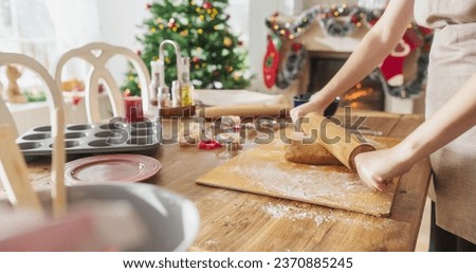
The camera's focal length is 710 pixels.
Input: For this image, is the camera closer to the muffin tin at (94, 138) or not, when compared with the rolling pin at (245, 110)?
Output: Yes
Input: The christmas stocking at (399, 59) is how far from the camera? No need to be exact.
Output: 477 centimetres
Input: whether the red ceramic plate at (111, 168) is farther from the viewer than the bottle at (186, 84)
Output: No
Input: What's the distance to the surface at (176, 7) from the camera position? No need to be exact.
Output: 477 centimetres
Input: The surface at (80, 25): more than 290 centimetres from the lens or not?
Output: Yes
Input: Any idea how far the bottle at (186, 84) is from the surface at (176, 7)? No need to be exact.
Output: 237 centimetres
